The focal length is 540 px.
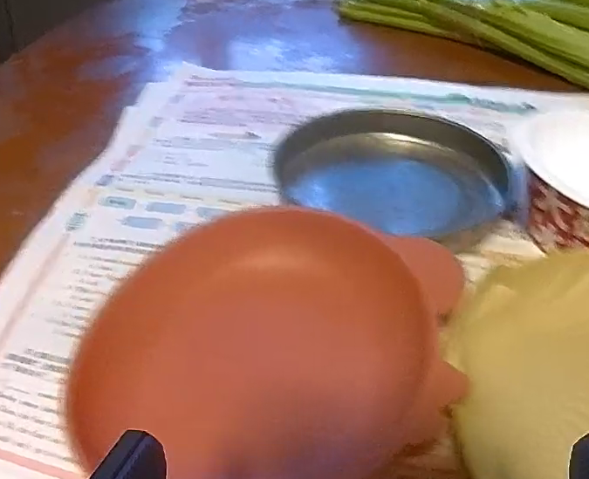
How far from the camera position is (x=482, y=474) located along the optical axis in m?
0.157

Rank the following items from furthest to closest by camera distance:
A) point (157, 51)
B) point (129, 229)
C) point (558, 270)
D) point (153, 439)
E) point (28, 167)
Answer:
point (157, 51) > point (28, 167) > point (129, 229) > point (558, 270) > point (153, 439)

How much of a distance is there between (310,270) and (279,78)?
0.245 m

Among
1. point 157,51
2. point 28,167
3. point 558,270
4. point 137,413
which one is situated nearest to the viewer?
point 137,413

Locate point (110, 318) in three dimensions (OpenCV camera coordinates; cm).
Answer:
(-7.7, 3.1, 21.2)

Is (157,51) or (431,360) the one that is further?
(157,51)

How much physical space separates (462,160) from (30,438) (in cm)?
29.1

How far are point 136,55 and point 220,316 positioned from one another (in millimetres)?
368

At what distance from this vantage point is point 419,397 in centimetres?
17.4

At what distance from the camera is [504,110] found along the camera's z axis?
39.2cm

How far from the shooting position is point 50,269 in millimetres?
267

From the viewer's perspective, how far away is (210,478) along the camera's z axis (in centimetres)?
17.4

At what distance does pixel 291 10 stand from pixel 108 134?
31.9 cm

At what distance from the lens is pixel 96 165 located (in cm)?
34.2

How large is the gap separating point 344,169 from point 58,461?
0.750 feet

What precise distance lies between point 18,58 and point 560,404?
2.008 ft

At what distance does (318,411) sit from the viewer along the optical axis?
196mm

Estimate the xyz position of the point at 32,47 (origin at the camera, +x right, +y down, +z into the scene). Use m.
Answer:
(-0.315, -0.229, 0.557)

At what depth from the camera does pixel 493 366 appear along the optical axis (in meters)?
0.206

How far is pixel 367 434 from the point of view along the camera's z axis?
0.183 meters

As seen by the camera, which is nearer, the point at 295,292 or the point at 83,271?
the point at 295,292

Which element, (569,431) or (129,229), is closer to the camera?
(569,431)

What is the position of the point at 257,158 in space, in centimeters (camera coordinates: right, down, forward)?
(-2.4, -5.2, 34.2)
